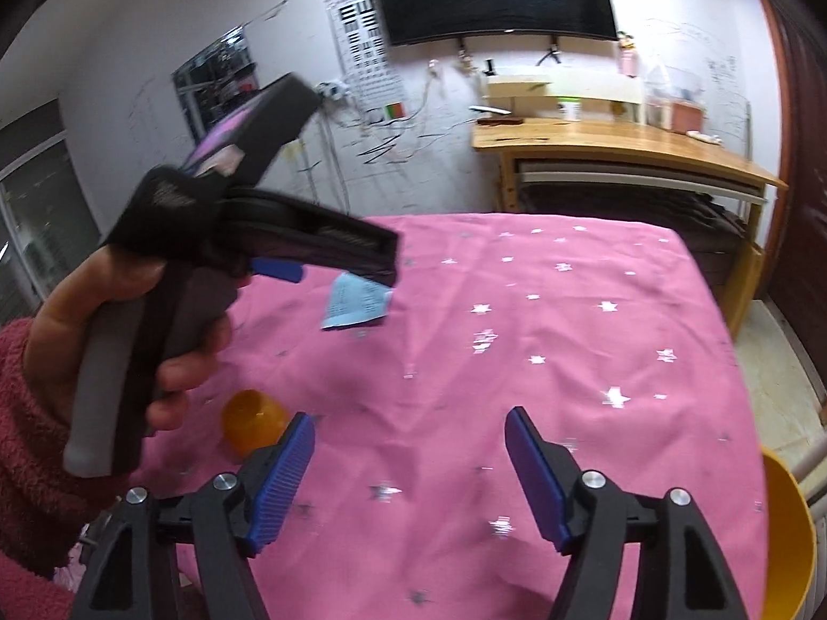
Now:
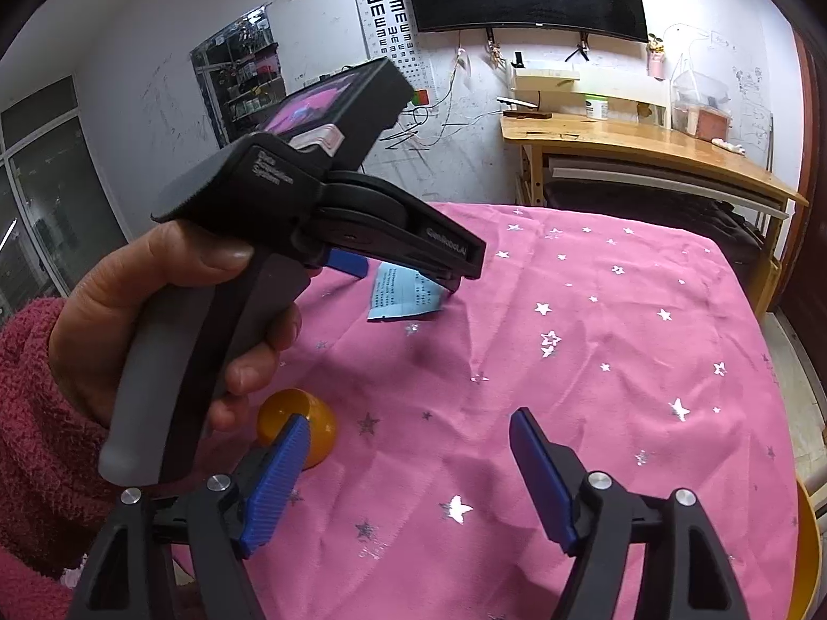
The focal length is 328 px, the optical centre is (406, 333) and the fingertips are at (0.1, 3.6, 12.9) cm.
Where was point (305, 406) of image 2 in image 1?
[259, 404]
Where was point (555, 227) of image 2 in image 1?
[507, 231]
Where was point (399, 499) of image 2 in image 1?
[336, 482]
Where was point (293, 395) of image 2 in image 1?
[250, 395]
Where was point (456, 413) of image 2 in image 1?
[390, 408]
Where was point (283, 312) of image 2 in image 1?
[215, 319]
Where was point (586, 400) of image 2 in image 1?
[515, 391]
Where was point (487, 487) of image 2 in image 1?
[414, 473]
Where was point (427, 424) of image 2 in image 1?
[364, 417]
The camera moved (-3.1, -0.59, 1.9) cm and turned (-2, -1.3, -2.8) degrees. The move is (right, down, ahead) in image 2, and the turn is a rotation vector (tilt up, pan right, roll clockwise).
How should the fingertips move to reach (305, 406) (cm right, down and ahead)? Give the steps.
In image 1: (259, 404)
Lens distortion: too large to triangulate
Estimated depth ≈ 14.7 cm
Right of the camera ≈ -4.7 cm
Down from the camera ≈ 3.5 cm
From the fingertips = (right, down, depth) − fingertips = (-4.7, 3.5, 14.7) − (0.1, 3.6, 12.9) = (-4.8, -0.1, 1.8) cm
Would closing now pinch that exact spot? no
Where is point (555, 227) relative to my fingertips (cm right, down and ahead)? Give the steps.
In image 1: (507, 231)
Lens distortion: too large to triangulate
Estimated depth ≈ 27.4 cm
Right of the camera ≈ 14.1 cm
Down from the camera ≈ -10.0 cm
From the fingertips = (right, down, depth) − fingertips = (14.1, -10.0, 27.4) − (0.1, 3.6, 12.9) = (14.0, -13.6, 14.5) cm
Would closing now pinch that exact spot? no
